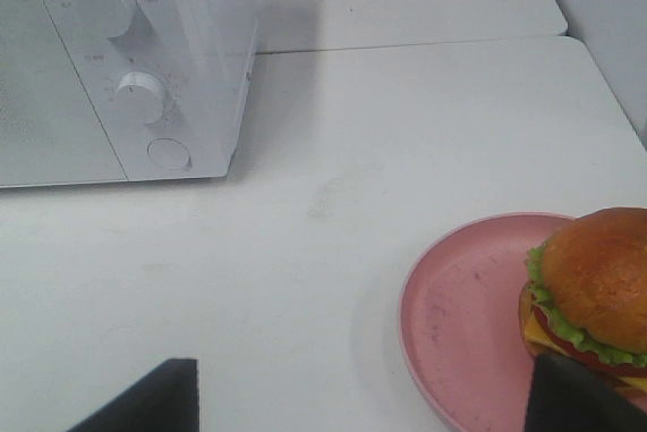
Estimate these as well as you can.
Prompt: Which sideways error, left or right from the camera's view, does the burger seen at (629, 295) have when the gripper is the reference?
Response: right

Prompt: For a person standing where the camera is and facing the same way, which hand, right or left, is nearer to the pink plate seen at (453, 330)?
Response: right

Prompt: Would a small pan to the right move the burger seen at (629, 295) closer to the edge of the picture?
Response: no

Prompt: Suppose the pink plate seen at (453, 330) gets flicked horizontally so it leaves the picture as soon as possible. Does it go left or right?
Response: right

